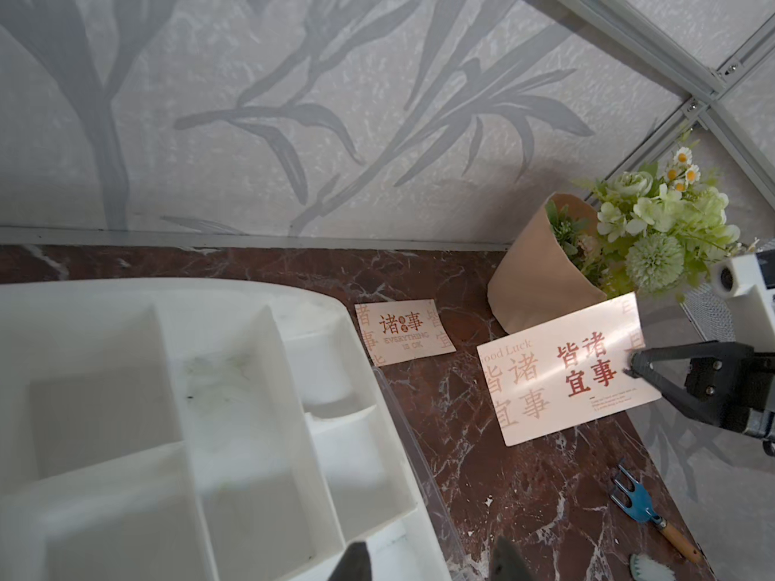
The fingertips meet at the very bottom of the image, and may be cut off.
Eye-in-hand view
What is the remaining forward travel for the fingers to reach the white drawer organizer at [171, 449] in inches? Answer in JSON.
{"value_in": 2.1}
Which way should I jog the tool to line it up with the white drawer organizer at [171, 449], left or right? Answer in JSON.
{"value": "left"}
